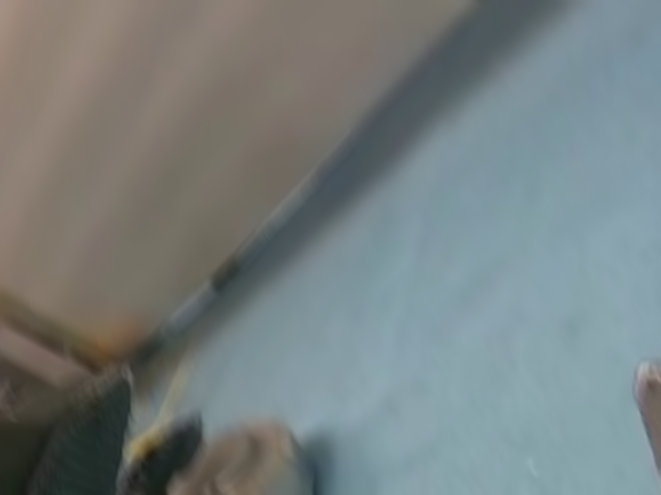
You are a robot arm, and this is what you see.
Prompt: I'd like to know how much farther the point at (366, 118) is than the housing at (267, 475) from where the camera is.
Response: about 0.383 m

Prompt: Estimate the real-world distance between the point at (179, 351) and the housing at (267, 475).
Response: about 0.540 m

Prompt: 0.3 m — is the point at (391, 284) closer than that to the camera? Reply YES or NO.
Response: NO

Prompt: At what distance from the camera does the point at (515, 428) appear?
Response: about 0.308 m

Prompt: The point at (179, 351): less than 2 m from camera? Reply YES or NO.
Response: YES

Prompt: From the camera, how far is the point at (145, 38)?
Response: about 0.764 m

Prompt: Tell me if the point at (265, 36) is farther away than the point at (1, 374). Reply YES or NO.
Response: NO

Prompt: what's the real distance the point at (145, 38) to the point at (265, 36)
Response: about 0.113 m

